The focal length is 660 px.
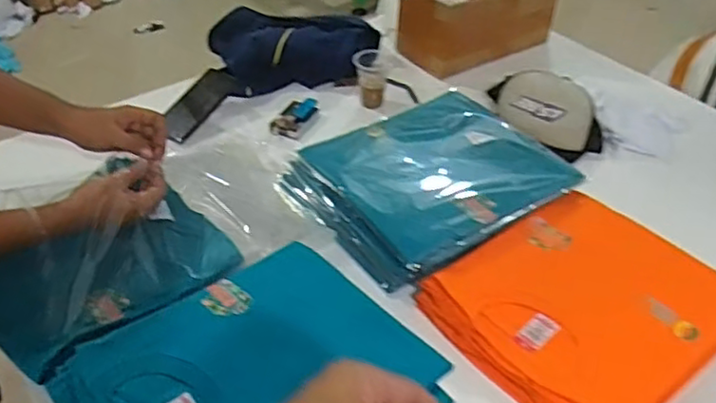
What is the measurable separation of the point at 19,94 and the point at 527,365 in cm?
74.3

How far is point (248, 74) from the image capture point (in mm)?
1237

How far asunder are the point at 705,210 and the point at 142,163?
86.4 centimetres

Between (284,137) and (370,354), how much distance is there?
0.529m

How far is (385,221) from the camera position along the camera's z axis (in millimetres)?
906

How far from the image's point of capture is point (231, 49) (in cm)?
124.7

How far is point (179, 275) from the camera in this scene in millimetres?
869

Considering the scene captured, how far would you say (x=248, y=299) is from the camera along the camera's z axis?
774 mm

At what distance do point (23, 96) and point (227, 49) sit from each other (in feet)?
1.505

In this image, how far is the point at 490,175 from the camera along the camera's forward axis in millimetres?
962

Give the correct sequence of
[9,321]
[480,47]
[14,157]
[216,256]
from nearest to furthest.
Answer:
1. [9,321]
2. [216,256]
3. [14,157]
4. [480,47]

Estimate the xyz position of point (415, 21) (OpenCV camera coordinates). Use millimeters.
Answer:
(109, -343, 1268)

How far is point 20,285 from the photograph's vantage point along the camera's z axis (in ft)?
2.498

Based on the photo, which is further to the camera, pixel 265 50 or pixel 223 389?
pixel 265 50

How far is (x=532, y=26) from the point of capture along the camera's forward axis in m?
1.360

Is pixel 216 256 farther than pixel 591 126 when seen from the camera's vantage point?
No

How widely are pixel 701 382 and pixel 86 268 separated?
0.751 meters

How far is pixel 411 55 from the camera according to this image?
131.4cm

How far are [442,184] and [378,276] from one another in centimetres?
16.7

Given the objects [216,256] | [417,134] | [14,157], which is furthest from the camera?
[14,157]

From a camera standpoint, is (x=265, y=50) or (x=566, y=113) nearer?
(x=566, y=113)

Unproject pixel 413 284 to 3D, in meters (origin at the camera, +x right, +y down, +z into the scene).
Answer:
(0.073, 0.110, 0.874)

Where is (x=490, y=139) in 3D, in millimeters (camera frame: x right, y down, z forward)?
(205, -96, 1034)
